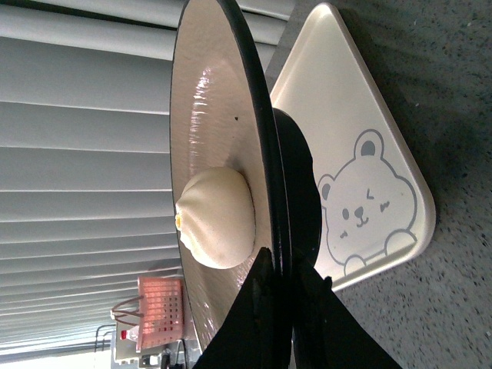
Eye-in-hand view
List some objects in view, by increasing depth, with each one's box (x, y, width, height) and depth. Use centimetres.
- white bear tray: [271, 4, 164, 286], 22.7 cm
- pink plastic basket: [111, 277, 72, 75], 117.5 cm

